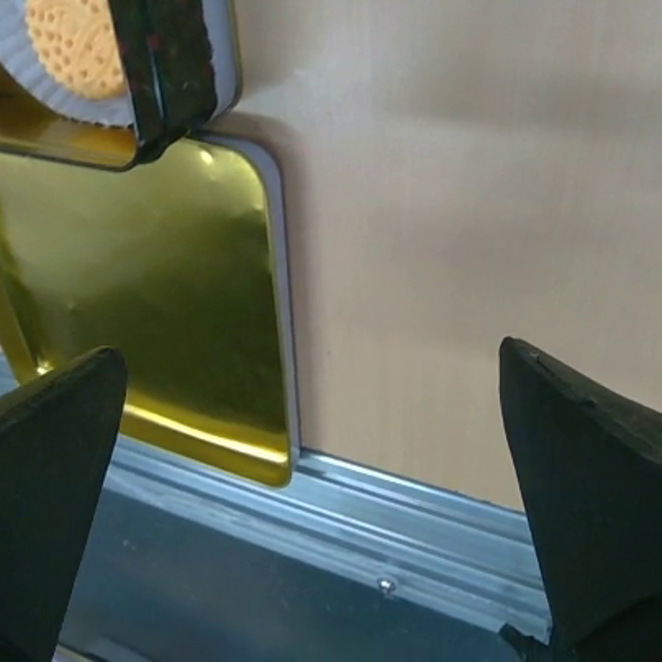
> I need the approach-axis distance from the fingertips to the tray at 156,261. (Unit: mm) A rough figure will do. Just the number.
106
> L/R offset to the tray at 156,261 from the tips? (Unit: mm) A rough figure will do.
left by 71
